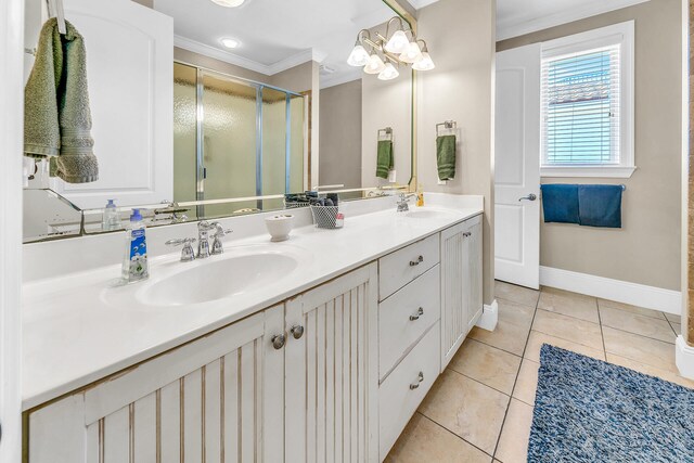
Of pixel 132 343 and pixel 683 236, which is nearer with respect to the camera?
pixel 132 343

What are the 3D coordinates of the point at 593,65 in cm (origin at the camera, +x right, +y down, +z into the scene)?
(207, -140, 252)

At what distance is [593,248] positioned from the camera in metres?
2.65

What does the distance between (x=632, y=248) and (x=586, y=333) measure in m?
1.01

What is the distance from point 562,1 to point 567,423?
3009 mm

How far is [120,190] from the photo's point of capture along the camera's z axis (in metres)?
0.89

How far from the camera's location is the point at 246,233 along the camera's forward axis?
1.19 meters

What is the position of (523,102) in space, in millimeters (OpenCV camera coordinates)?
(1525, -1117, 2596)

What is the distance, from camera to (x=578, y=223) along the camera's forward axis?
2.65 meters

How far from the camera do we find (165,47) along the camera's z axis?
96 cm

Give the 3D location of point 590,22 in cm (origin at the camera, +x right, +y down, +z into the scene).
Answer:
(203, -174, 250)

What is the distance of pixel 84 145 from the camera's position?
702 millimetres

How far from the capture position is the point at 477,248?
6.47ft

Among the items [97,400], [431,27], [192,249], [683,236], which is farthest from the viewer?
[431,27]

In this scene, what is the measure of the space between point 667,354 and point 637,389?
0.57 meters

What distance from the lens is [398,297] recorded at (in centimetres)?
107

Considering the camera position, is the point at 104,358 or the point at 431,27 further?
the point at 431,27

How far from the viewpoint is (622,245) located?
2.52 metres

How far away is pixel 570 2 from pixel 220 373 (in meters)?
3.50

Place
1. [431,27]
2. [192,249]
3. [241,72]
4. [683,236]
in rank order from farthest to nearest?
[431,27]
[683,236]
[241,72]
[192,249]

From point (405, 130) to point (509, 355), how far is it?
1.66 m

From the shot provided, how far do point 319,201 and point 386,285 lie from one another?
609 millimetres
